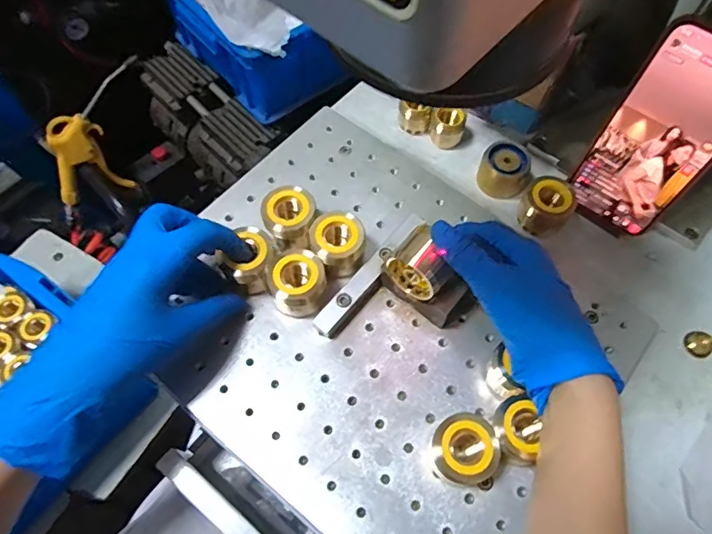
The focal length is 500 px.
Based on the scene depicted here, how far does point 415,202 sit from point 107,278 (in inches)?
9.40

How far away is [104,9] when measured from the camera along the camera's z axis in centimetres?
80.4

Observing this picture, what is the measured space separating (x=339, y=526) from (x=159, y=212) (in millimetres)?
234

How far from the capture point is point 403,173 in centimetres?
44.2

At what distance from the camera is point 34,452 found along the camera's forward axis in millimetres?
282

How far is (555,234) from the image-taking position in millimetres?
423

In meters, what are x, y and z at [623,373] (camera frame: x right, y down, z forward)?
(0.199, 0.079, 0.362)

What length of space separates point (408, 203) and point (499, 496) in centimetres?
23.4

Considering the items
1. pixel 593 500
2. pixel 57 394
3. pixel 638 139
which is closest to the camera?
pixel 593 500

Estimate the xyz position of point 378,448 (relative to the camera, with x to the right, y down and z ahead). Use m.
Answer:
(0.015, 0.122, 0.339)

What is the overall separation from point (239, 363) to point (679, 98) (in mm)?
353

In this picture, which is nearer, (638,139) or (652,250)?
(638,139)

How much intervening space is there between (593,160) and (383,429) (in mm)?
264

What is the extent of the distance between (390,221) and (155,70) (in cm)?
60.5

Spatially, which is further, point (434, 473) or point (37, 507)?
point (37, 507)

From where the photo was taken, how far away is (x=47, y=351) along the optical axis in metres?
0.299

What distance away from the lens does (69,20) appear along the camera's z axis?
0.796 meters

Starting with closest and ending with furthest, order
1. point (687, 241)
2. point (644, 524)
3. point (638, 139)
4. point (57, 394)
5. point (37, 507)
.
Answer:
point (57, 394) < point (644, 524) < point (638, 139) < point (687, 241) < point (37, 507)

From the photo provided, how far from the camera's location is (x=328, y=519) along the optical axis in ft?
1.058

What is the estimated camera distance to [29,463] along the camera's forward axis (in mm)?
283

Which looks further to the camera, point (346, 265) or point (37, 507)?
point (37, 507)

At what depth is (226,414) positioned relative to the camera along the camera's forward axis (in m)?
0.351

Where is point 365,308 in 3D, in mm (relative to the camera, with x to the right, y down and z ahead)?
(8, 31, 383)
